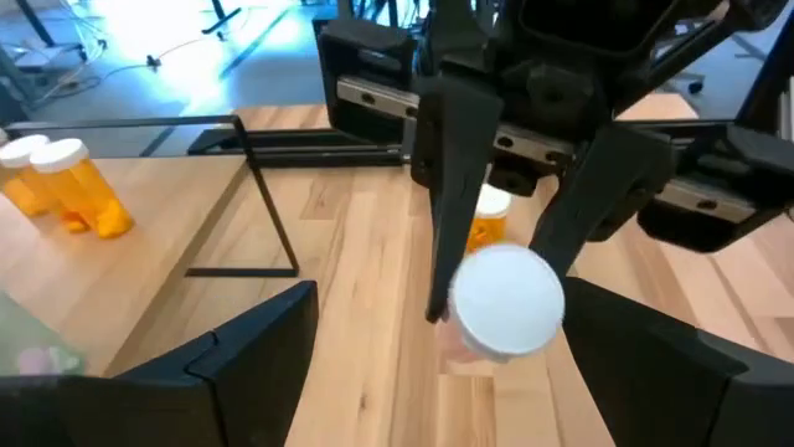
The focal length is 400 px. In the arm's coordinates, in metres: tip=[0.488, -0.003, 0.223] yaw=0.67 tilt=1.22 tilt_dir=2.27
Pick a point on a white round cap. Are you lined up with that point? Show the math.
White round cap: at (15, 153)
Going straight down, the gripper lands: below the image
Gap right in the image: about -0.234 m
Gap up in the image: about 0.130 m
Image right, in the arm's axes = (cos(yaw), sin(yaw)) = (cos(0.67), sin(0.67)) = (0.784, 0.621)
Image up, in the arm's axes = (-sin(yaw), cos(yaw)) = (-0.621, 0.784)
Move = gap right * image right + gap up * image up = -0.234 * (0.784, 0.621) + 0.130 * (-0.621, 0.784) = (-0.264, -0.043) m
New position = tip + move = (0.488, -0.003) + (-0.264, -0.043) = (0.224, -0.046) m
Length of the move = sqrt((-0.264)^2 + (-0.043)^2) = 0.267 m
Lined up (within 0.02 m)? 0.267 >= 0.02, so no
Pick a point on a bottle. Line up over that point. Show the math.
Bottle: at (62, 162)
Going straight down, the gripper lands: below the image
Gap right in the image: about -0.201 m
Gap up in the image: about 0.123 m
Image right, in the arm's axes = (cos(yaw), sin(yaw)) = (cos(0.67), sin(0.67)) = (0.784, 0.621)
Image up, in the arm's axes = (-sin(yaw), cos(yaw)) = (-0.621, 0.784)
Move = gap right * image right + gap up * image up = -0.201 * (0.784, 0.621) + 0.123 * (-0.621, 0.784) = (-0.234, -0.028) m
New position = tip + move = (0.488, -0.003) + (-0.234, -0.028) = (0.254, -0.031) m
Length of the move = sqrt((-0.234)^2 + (-0.028)^2) = 0.236 m
Lined up already (within 0.02 m)? 0.236 >= 0.02, so no
